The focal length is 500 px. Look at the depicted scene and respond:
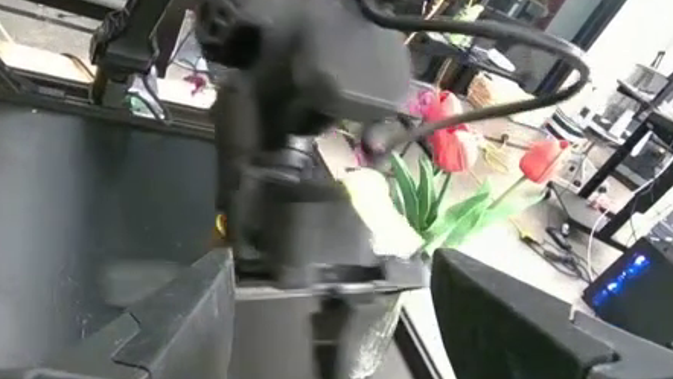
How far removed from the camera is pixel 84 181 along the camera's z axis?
2.042 feet

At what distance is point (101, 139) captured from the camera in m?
0.71

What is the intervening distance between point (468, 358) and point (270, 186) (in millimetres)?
192

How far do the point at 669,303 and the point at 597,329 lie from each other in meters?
3.14

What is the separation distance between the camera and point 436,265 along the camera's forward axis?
107mm

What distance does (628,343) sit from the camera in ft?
0.23

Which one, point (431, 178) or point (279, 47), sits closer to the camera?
point (279, 47)

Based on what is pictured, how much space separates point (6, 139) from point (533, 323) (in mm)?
721

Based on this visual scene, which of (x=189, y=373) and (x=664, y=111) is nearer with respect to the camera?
(x=189, y=373)

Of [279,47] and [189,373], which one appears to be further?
[279,47]

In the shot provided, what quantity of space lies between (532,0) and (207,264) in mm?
5644

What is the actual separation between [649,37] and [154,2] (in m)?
5.63

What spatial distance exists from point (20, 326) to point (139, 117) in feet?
1.36

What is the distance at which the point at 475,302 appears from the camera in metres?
0.09

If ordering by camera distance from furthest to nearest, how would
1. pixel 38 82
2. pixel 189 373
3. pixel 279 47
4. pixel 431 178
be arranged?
1. pixel 38 82
2. pixel 431 178
3. pixel 279 47
4. pixel 189 373

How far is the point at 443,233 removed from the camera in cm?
47.7

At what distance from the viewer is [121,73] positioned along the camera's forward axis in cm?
69.4

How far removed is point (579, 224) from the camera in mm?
3617

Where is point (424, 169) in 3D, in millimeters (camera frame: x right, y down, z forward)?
(75, -17, 442)

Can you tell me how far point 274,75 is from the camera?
0.27 m

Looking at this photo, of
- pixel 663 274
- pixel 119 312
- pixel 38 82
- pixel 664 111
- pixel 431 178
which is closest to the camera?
pixel 431 178

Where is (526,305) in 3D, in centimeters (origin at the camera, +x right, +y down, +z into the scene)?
(2.9, 1.8, 7.9)

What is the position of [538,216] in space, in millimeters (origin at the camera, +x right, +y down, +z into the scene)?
(1443, 198, 3694)
